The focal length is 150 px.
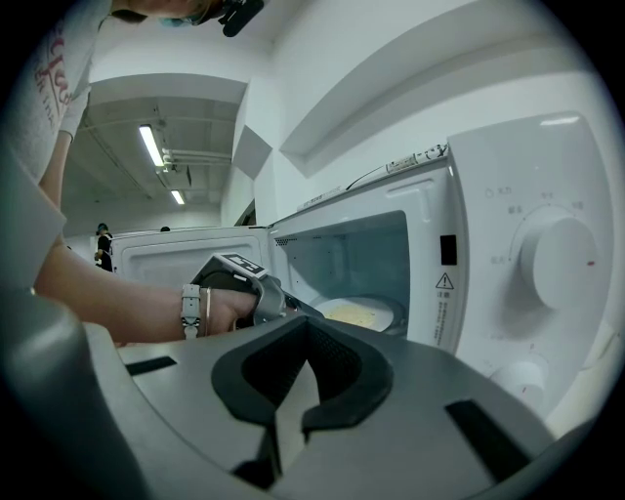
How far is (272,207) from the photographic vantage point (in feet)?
2.410

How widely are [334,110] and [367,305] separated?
2.288ft

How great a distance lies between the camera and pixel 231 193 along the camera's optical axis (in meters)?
2.391

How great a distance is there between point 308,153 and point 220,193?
4705 millimetres

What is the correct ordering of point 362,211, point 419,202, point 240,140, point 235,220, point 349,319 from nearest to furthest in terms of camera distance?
point 419,202
point 362,211
point 349,319
point 240,140
point 235,220

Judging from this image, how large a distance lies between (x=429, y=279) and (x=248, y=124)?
0.951 m

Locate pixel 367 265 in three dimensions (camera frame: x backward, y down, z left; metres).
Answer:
(-0.443, 0.056, -0.177)

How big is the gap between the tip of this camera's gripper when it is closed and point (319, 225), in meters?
0.129

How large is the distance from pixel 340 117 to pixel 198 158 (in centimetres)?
309.9

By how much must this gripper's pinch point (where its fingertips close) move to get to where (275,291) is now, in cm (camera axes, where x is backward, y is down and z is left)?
(-5.4, -0.3, 3.3)

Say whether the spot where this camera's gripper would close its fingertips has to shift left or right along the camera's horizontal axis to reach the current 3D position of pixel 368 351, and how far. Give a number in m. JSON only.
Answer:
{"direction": "right", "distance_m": 0.036}

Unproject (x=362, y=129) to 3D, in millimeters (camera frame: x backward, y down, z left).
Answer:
(-468, -459, -201)

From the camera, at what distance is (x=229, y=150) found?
2.597m

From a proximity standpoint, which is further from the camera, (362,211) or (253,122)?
(253,122)

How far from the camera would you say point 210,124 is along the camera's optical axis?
5.988 ft

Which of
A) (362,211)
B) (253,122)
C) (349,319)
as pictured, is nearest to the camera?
(362,211)

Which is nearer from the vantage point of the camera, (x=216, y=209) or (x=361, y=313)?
(x=361, y=313)

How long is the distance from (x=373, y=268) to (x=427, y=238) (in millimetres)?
349

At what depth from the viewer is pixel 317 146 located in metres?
0.686

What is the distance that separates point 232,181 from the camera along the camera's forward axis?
2305 mm

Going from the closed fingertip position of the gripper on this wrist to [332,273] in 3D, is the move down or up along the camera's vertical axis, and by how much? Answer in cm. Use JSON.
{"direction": "down", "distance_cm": 3.4}

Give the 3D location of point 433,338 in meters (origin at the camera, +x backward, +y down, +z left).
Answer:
(-0.092, 0.077, -0.103)

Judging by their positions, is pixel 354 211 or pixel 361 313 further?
pixel 361 313

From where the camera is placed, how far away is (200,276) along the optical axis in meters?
0.160

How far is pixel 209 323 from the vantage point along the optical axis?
0.115 m

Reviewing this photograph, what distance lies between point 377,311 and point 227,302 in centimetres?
25.0

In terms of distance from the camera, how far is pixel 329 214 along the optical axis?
0.186 metres
